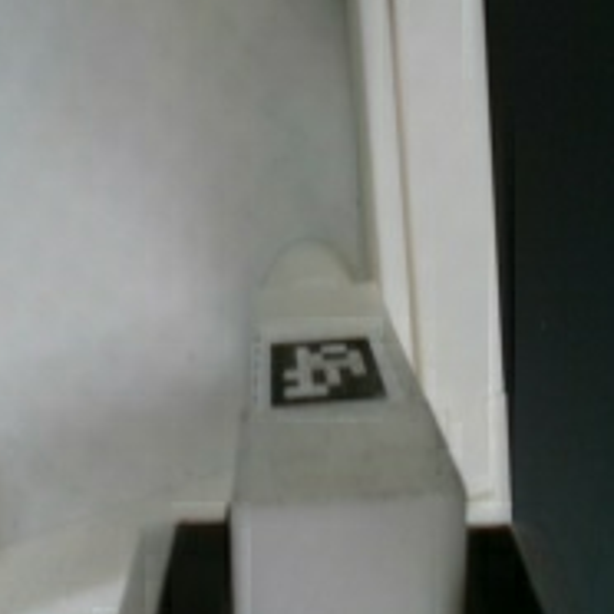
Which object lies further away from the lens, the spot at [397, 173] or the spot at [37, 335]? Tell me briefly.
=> Probably the spot at [37, 335].
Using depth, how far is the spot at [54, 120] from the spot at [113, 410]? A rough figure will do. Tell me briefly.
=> About 5 centimetres, straight-line.
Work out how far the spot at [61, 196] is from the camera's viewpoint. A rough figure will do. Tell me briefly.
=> Looks like 15 centimetres.
